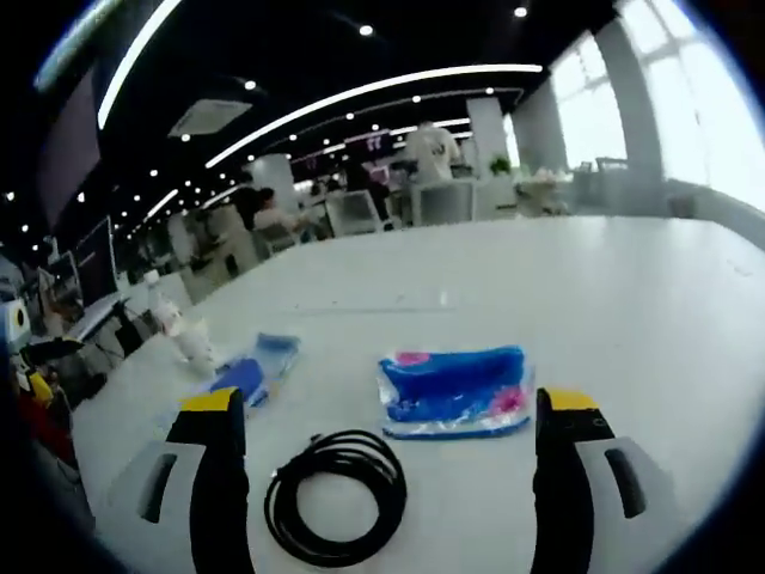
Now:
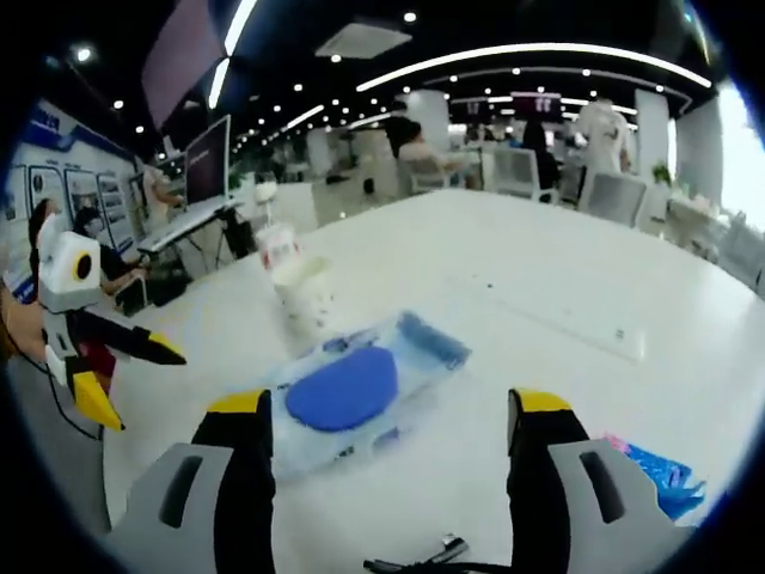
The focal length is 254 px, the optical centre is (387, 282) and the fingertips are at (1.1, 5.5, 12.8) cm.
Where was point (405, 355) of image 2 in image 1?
[265, 358]
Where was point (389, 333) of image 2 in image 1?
[251, 350]
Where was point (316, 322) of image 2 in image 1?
[206, 358]
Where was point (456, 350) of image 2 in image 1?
[290, 342]
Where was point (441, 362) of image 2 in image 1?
[285, 352]
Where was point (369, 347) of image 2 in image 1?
[242, 361]
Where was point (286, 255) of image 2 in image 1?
[175, 320]
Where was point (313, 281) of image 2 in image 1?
[197, 327]
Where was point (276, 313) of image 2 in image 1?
[179, 367]
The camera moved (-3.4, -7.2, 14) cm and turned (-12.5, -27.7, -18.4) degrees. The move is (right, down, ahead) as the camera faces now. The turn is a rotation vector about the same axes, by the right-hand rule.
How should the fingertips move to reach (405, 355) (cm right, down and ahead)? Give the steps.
In image 1: (265, 358)
Lens distortion: significant, but it mostly cancels in the depth
Corrected for the turn = (265, 358) rotated by (12.5, 27.7, 18.4) degrees = (389, 277)
Parallax in y = 277 - 355 = -78 px
Pixels from centre = 277 - 282 = -5 px
Depth = (focal length * move down - pixels from centre * move ahead) / parallax = (254 * (-7.2) - (-5) * 14) / (-78) = (-1828.8 - (-70)) / (-78) = -1758.8 / (-78) = 22.5 cm
Right of the camera ≈ 1.7 cm
Down from the camera ≈ 6.8 cm
Offset = (right, down, depth) - fingertips = (1.7, 6.8, 22.5) - (1.1, 5.5, 12.8) = (0.6, 1.3, 9.7) cm
If I closed now, would that point be between the fingertips? no
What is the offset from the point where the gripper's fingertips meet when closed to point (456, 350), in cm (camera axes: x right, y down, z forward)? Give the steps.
In image 1: (290, 342)
Lens distortion: small
Corrected for the turn = (290, 342) rotated by (12.5, 27.7, 18.4) degrees = (412, 272)
Parallax in y = 272 - 350 = -78 px
Pixels from centre = 272 - 282 = -10 px
Depth = (focal length * move down - pixels from centre * move ahead) / parallax = (254 * (-7.2) - (-10) * 14) / (-78) = (-1828.8 - (-140)) / (-78) = -1688.8 / (-78) = 21.7 cm
Right of the camera ≈ 6.2 cm
Down from the camera ≈ 6.1 cm
Offset = (right, down, depth) - fingertips = (6.2, 6.1, 21.7) - (1.1, 5.5, 12.8) = (5.1, 0.6, 8.9) cm
If I closed now, would that point be between the fingertips? no
